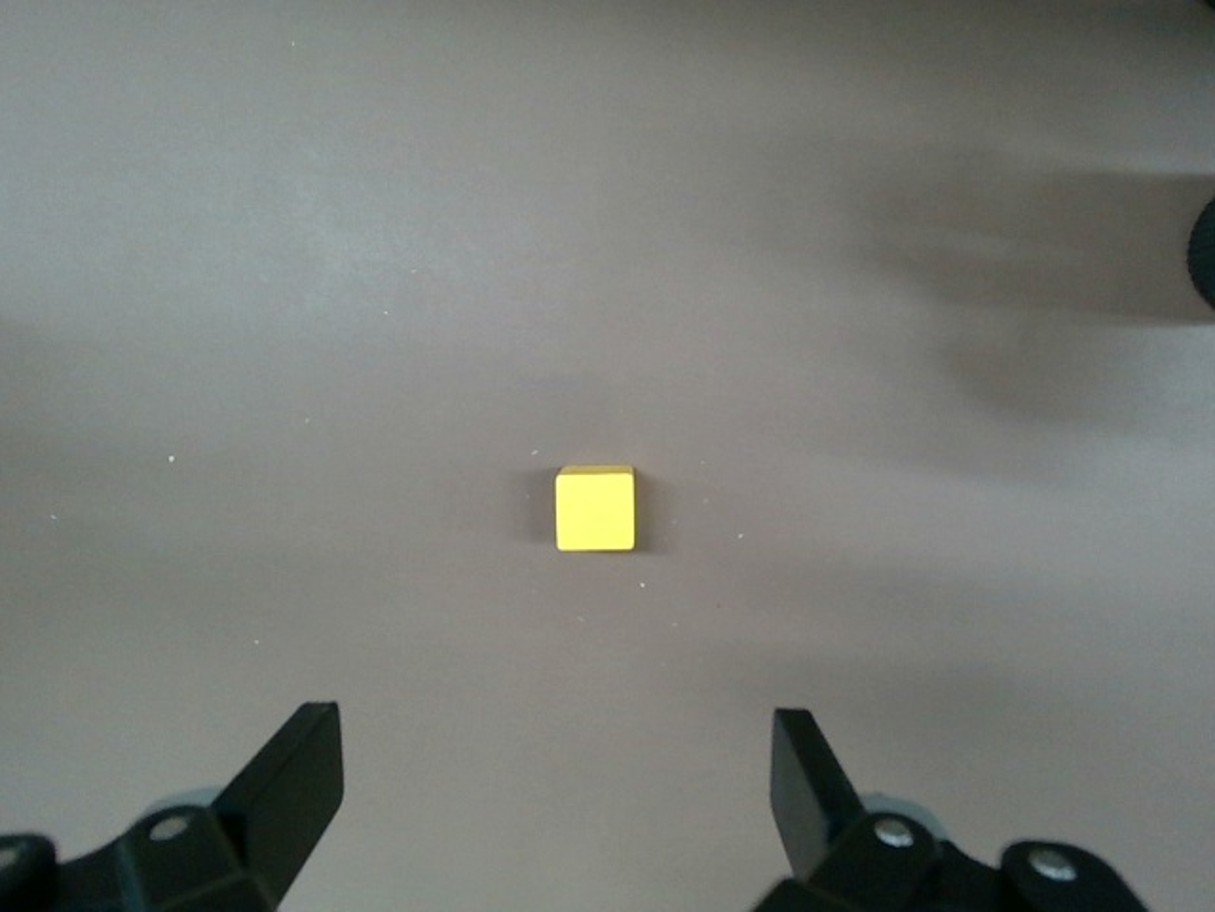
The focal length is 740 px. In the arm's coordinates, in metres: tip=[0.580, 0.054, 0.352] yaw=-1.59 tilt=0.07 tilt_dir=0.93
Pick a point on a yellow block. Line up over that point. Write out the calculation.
Yellow block: pixel (597, 521)
Spot straight below the gripper: (616, 514)
Gap right in the picture ≈ -0.012 m
Gap up in the picture ≈ -0.004 m
Picture right, in the arm's axes = (cos(yaw), sin(yaw)) = (cos(-1.59), sin(-1.59)) = (-0.019, -1.000)
Picture up, in the arm's axes = (-sin(yaw), cos(yaw)) = (1.000, -0.019)
Move = gap right * picture right + gap up * picture up = -0.012 * (-0.019, -1.000) + (-0.004) * (1.000, -0.019) = (-0.004, 0.012) m
Target = tip + move = (0.580, 0.054) + (-0.004, 0.012) = (0.576, 0.066) m
Distance to move = sqrt((-0.004)^2 + 0.012^2) = 0.013 m
Lined up before moving (within 0.02 m)? 0.013 < 0.02, so yes
